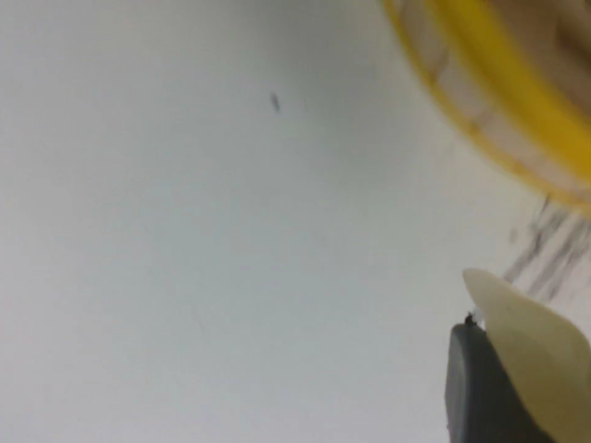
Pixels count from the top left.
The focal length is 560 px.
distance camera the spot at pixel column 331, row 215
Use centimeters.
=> 20.2 cm
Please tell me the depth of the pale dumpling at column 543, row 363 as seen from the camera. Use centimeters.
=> 11.0 cm
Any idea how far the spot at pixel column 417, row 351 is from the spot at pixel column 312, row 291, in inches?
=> 1.8 in
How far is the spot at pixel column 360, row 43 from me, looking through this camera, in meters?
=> 0.191 m
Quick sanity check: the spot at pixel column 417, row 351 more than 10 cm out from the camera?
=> yes
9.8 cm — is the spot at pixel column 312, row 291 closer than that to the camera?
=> no
